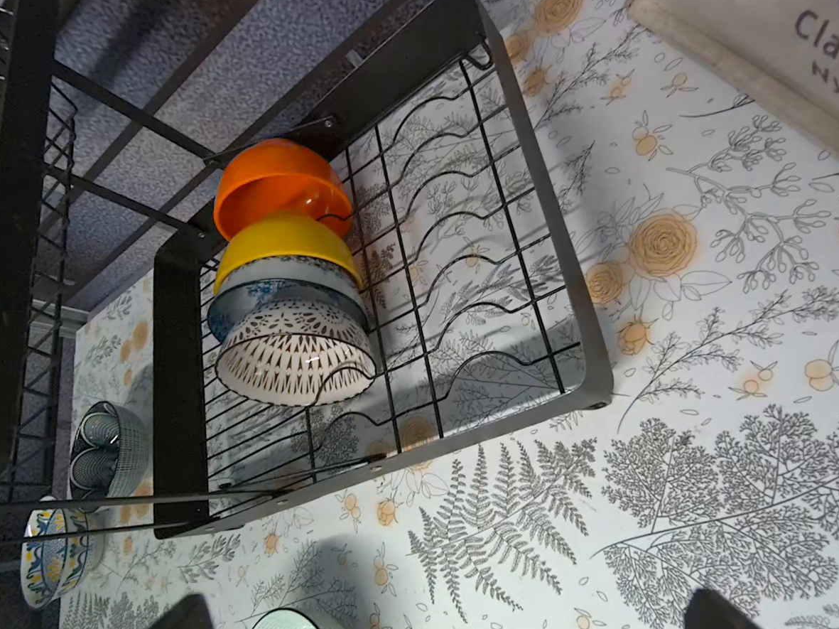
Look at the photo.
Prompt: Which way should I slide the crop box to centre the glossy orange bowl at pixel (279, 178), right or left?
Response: left

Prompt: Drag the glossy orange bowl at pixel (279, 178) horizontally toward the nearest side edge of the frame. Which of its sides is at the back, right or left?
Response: right

